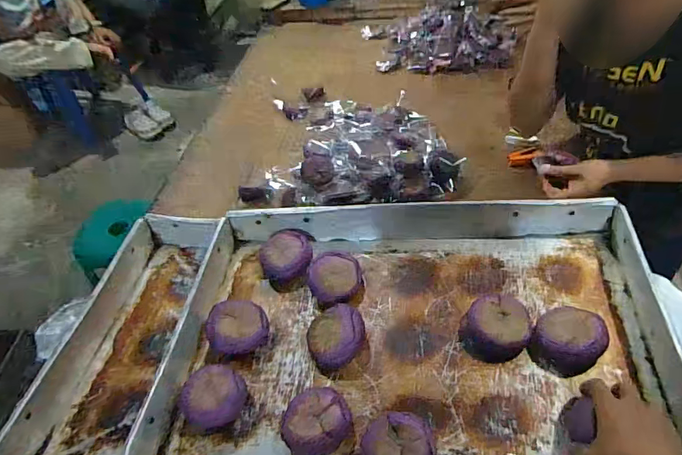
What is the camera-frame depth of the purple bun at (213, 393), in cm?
53.1
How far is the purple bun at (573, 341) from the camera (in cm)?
53.8
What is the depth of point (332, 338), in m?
0.557
